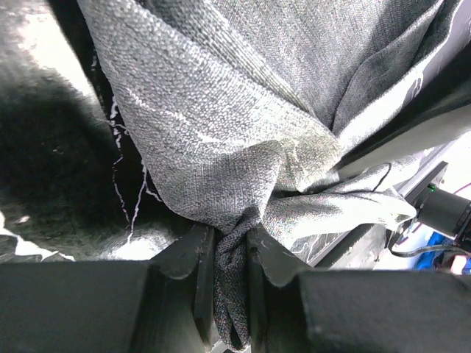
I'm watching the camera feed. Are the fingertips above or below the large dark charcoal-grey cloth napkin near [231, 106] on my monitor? below
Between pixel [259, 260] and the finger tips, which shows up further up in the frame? the finger tips
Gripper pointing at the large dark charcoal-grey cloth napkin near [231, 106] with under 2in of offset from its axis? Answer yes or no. no
